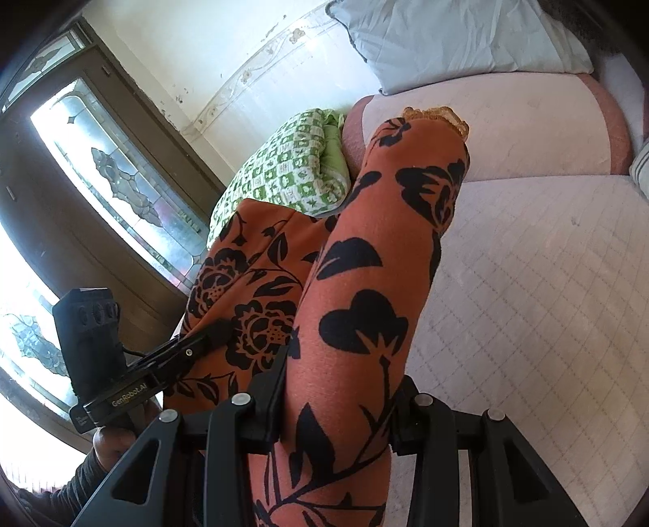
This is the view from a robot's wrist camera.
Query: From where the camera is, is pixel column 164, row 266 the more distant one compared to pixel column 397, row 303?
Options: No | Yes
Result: Yes
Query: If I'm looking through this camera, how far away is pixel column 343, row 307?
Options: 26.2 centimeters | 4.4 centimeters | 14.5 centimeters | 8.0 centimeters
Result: 8.0 centimeters
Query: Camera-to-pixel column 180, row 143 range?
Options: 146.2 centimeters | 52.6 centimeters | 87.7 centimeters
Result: 87.7 centimeters
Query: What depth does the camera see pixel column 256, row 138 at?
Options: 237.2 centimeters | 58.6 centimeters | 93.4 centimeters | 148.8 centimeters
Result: 93.4 centimeters
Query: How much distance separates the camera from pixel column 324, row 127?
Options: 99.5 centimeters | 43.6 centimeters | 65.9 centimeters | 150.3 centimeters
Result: 65.9 centimeters
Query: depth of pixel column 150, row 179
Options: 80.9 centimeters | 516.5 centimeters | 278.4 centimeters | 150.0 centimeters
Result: 80.9 centimeters
